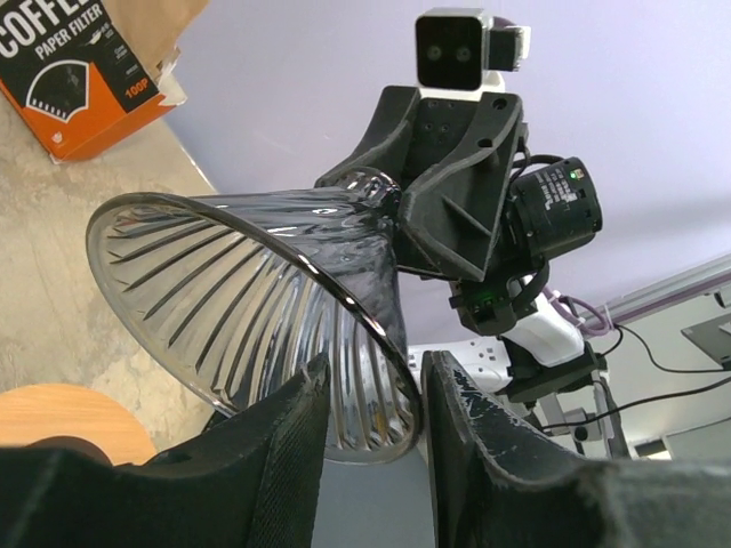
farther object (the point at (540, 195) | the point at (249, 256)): The point at (540, 195).
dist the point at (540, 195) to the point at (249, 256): 219 mm.
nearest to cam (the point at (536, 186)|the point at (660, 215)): The point at (536, 186).
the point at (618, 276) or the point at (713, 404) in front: The point at (618, 276).
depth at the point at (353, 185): 185 mm.
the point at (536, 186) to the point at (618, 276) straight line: 517 mm.
